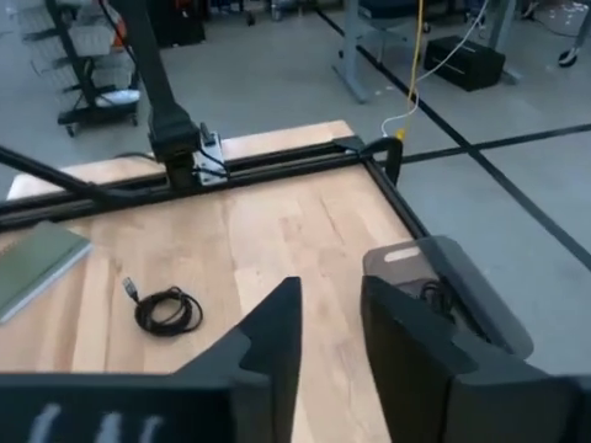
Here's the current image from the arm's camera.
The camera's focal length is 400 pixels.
Please tell me the depth of the surface at (500, 394) as seen from the camera. Answer in a sentence.
The surface at (500, 394) sits about 4.6 cm away.
What is the depth value of the surface at (118, 404)? Tell me briefly.
3.5 cm, roughly.
Tell me: the surface at (467, 319) or the surface at (361, 219), which is nearer the camera? Answer in a sentence.
It's the surface at (467, 319).
I want to know how far the surface at (404, 41) is from the camera. Answer in a sentence.
It's 359.1 cm away.
